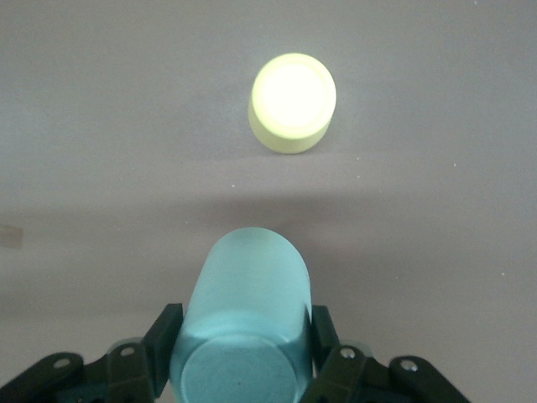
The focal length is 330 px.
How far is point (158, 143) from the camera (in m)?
0.303
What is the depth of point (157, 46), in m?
0.290
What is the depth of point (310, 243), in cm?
31.3
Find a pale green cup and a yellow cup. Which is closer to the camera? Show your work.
Pale green cup: pixel (244, 311), depth ≈ 12.1 cm
Yellow cup: pixel (292, 101), depth ≈ 21.4 cm
Depths: 12.1 < 21.4
Closer: pale green cup
